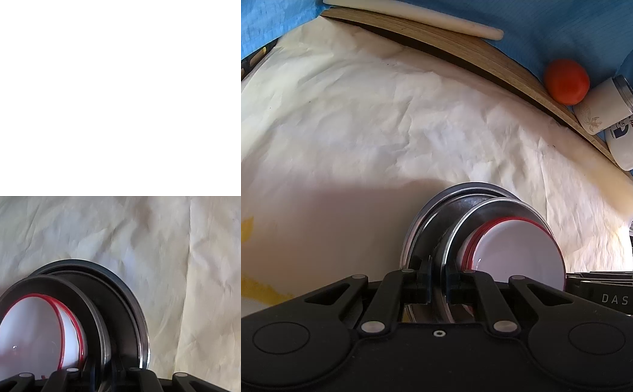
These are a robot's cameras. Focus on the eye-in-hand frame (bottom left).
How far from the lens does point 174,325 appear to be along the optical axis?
181mm

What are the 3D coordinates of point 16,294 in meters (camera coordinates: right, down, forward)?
(-0.084, -0.001, 0.161)

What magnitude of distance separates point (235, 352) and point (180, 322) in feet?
0.184

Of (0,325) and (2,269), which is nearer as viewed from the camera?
(0,325)

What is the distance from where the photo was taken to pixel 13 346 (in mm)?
146

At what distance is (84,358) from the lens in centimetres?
12.6

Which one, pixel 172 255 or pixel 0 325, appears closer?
pixel 0 325

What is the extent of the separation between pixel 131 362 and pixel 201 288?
92 millimetres

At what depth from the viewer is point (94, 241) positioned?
9.11 inches

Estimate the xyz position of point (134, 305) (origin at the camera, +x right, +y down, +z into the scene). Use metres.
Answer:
(0.010, 0.009, 0.157)

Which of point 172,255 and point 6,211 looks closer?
point 172,255

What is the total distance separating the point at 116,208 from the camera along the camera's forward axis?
0.235 meters

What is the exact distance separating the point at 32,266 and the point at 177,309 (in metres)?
0.177

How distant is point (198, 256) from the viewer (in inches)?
7.48

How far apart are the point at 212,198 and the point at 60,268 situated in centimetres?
17.6

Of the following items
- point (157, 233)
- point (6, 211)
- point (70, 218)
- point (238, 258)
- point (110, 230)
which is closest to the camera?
point (238, 258)

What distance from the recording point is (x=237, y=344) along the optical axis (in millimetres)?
160

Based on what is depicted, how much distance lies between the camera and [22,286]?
0.522 feet

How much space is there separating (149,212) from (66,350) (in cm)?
16.7

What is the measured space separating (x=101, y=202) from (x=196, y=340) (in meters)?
0.186

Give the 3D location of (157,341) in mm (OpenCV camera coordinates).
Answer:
(32, 41, 182)

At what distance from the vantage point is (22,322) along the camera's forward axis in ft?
0.481

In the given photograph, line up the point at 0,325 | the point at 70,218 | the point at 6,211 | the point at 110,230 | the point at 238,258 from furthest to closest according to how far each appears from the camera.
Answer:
the point at 6,211 > the point at 70,218 > the point at 110,230 > the point at 238,258 > the point at 0,325
